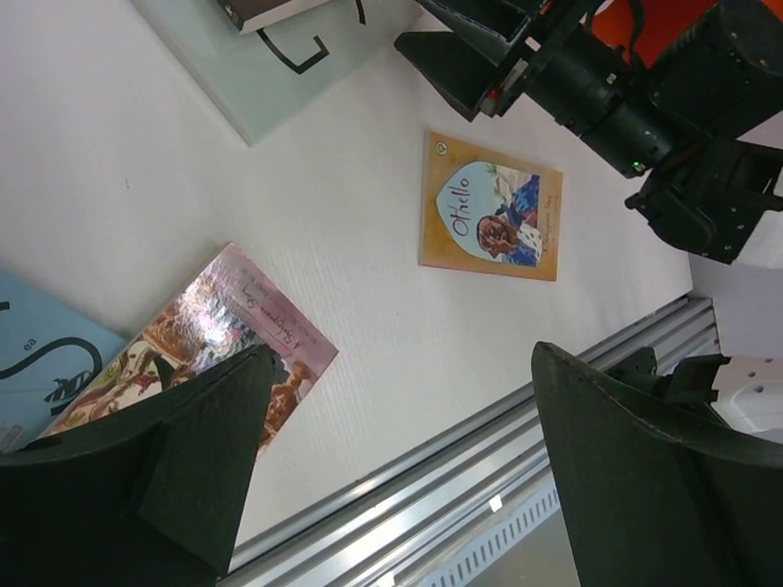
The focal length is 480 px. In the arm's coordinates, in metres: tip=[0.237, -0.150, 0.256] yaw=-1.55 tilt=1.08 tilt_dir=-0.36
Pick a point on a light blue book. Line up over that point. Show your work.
Light blue book: at (53, 349)
Spot straight below the gripper: (217, 344)
Gap right in the picture ≈ -0.099 m
Gap up in the picture ≈ -0.002 m
Picture right, in the arm's axes = (cos(yaw), sin(yaw)) = (cos(-1.55), sin(-1.55)) = (0.021, -1.000)
Picture up, in the arm's axes = (-sin(yaw), cos(yaw)) = (1.000, 0.021)
Move = gap right × picture right + gap up × picture up = -0.099 × (0.021, -1.000) + (-0.002) × (1.000, 0.021) = (-0.004, 0.099) m
Goal = tip + move = (0.237, -0.150) + (-0.004, 0.099) = (0.233, -0.051) m
Distance to move = √((-0.004)² + 0.099²) = 0.099 m
Already lined up (within 0.02 m)? 0.099 ≥ 0.02, so no
